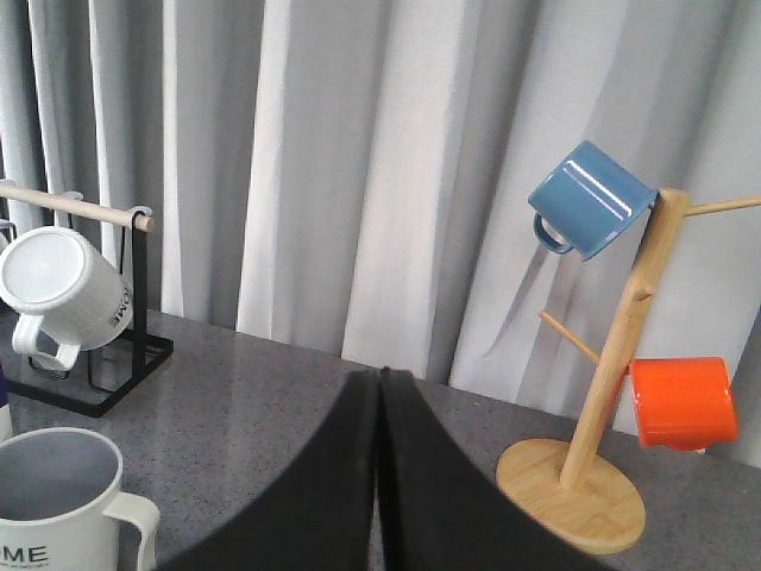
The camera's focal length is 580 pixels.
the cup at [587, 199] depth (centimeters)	43
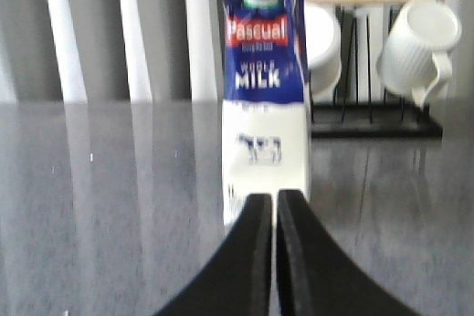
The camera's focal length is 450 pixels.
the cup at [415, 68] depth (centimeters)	55
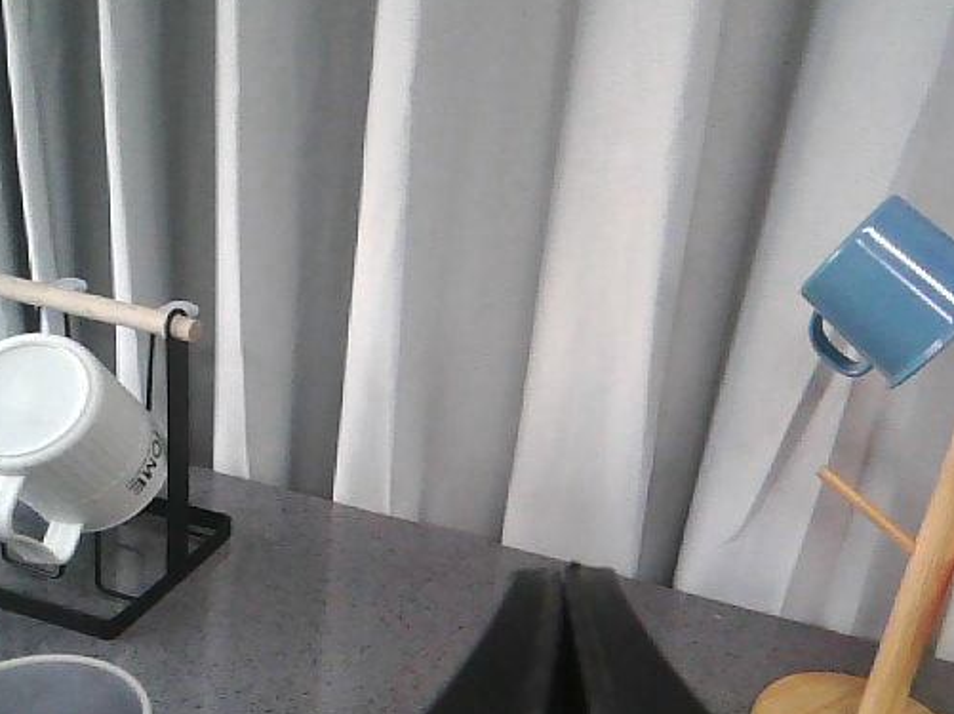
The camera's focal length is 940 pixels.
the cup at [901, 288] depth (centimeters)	43
